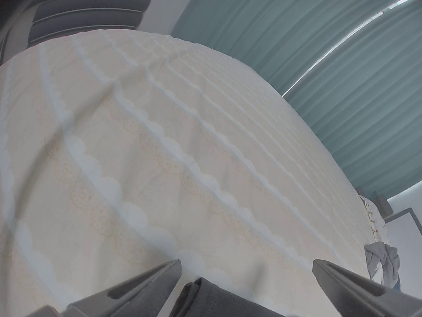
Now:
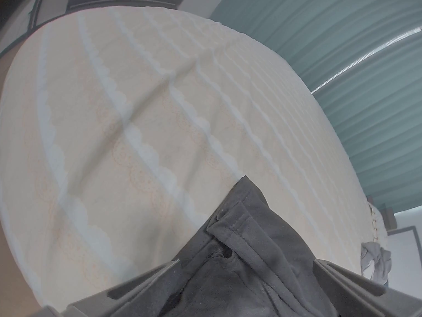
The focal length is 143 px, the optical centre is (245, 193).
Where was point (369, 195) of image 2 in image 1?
[358, 188]
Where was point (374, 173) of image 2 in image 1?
[360, 164]
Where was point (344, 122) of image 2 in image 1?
[323, 118]
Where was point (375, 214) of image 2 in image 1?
[369, 206]
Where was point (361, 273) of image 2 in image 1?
[369, 276]
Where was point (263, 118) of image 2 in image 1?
[221, 142]
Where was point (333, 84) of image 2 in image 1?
[305, 82]
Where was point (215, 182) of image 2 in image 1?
hidden
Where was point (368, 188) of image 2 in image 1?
[357, 180]
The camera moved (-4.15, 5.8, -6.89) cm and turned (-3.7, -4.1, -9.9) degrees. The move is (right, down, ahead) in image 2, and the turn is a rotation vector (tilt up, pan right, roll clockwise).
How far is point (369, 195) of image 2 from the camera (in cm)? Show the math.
Match in image 1: (358, 188)
Lens distortion: too large to triangulate
Estimated depth ≈ 141.1 cm
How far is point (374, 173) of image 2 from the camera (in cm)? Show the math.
Match in image 1: (360, 164)
Lens distortion: too large to triangulate
Estimated depth ≈ 125.0 cm
